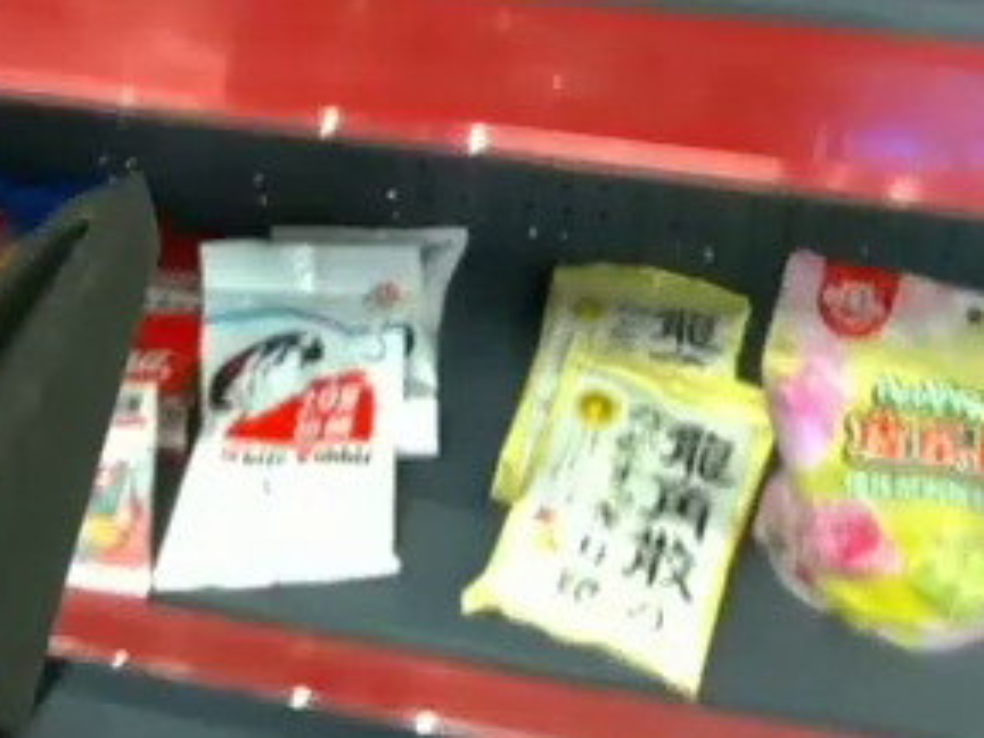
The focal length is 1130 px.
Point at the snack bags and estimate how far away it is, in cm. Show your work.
Position in the image: (599, 476)
Opposite edges: (530, 468), (734, 546)
Span in pixels = sqrt((734 - 530)^2 + (546 - 468)^2) = 218 px
Actual span ≈ 12.4 cm
Depth = focal length * actual span / span in pixels = 1130 * 12.4 / 218 = 64.3 cm
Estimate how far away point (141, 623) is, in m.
0.64
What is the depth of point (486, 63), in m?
0.30
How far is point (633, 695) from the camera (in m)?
0.60
